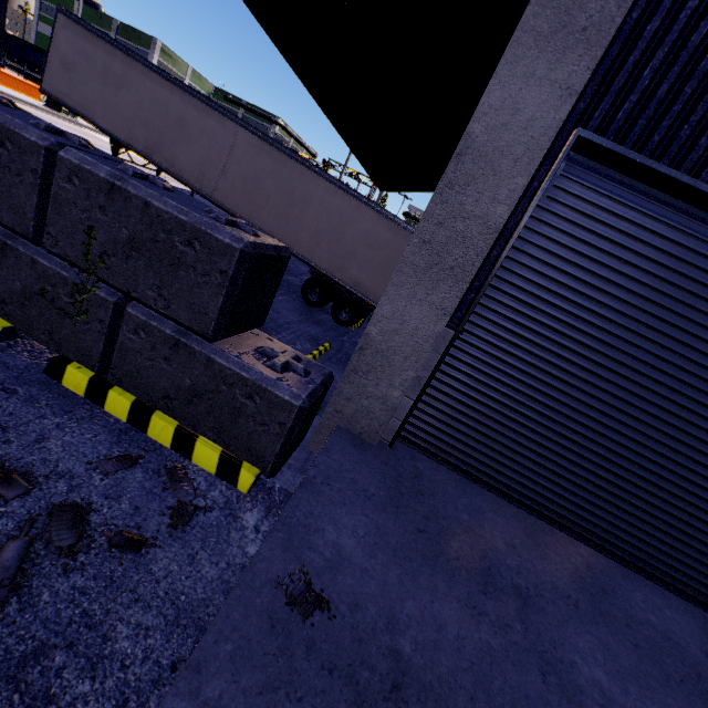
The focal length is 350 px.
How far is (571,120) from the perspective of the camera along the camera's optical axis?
120 inches

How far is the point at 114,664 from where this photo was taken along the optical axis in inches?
69.2

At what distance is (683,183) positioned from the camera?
115 inches

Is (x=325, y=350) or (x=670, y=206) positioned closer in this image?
(x=670, y=206)

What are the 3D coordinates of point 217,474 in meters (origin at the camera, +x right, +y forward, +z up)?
(-1.19, 3.07, -1.04)

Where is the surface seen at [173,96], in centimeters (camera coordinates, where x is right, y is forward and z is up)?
(-606, 1186, 862)

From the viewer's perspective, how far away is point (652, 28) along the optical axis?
110 inches

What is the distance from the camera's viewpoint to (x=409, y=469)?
383cm

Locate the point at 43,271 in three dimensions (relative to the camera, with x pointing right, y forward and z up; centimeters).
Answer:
(-298, 340, 79)

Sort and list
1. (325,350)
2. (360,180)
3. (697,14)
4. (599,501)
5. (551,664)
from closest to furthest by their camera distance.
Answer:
(551,664) → (697,14) → (599,501) → (325,350) → (360,180)

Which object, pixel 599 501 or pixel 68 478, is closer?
pixel 68 478

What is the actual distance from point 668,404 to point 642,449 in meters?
0.54

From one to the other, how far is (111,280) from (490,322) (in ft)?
12.2

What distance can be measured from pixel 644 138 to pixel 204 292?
12.9 feet

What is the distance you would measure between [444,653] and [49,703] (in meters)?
2.00

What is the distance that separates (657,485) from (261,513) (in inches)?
160

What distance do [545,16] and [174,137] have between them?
1306cm

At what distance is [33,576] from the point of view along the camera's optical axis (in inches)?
75.5

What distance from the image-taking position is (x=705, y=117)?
285cm

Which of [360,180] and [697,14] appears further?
[360,180]

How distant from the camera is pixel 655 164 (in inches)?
115

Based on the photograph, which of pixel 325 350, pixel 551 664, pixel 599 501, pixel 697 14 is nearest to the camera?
pixel 551 664

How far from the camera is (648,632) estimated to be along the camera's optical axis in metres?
3.20
